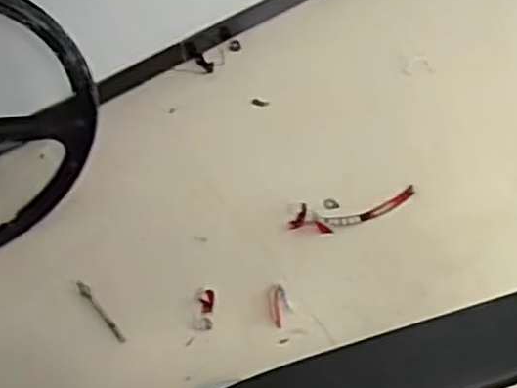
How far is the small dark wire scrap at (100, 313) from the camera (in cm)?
104.5
